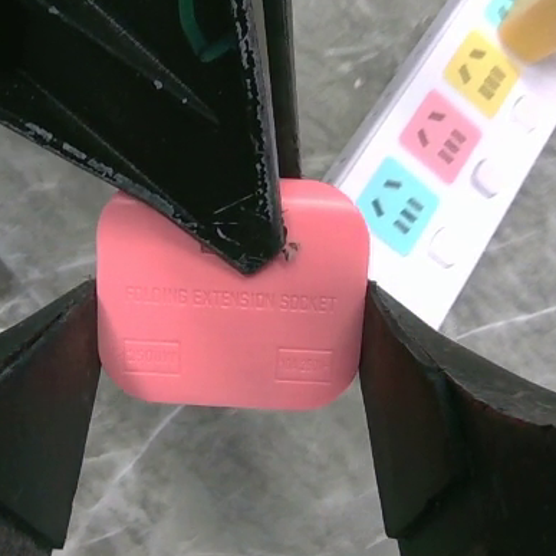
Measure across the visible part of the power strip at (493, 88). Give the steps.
True size ≈ 8.0 cm
Edges: (418, 45), (555, 124)
Size in pixels = √((555 − 418)² + (124 − 45)²) = 158 px
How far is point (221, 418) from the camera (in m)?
0.253
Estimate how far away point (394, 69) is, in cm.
29.7
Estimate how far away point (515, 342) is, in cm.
29.7
